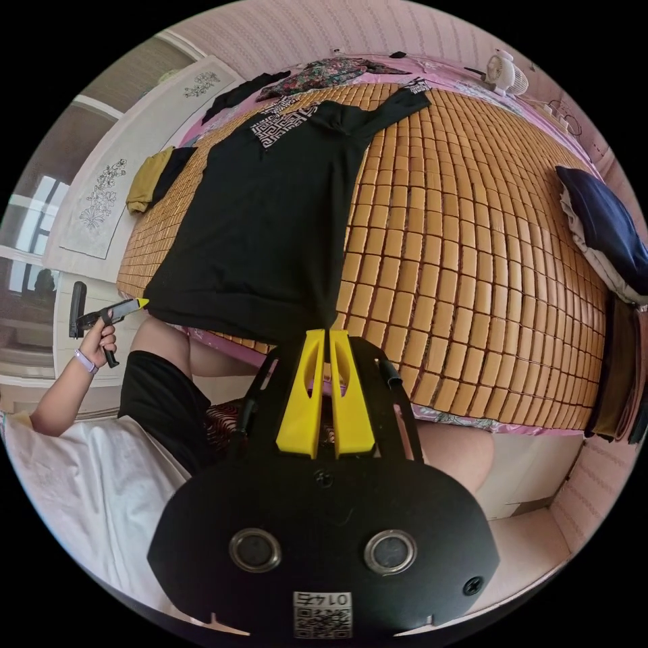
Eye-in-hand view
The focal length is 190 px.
distance from camera to the spot at pixel (486, 272):
17.9 cm
the spot at pixel (404, 169) depth value:
21.9 cm
the spot at pixel (309, 248) camera depth:
24.8 cm
sensor-to-spot at pixel (178, 213) distance:
40.6 cm
